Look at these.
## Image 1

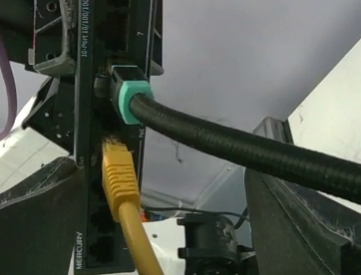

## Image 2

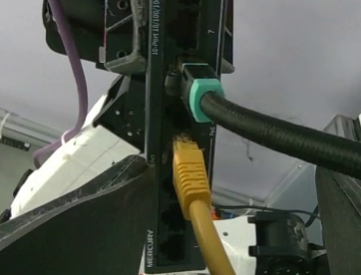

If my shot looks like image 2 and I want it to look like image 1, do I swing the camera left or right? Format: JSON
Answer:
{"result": "right"}
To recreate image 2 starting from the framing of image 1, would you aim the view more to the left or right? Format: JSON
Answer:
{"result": "left"}
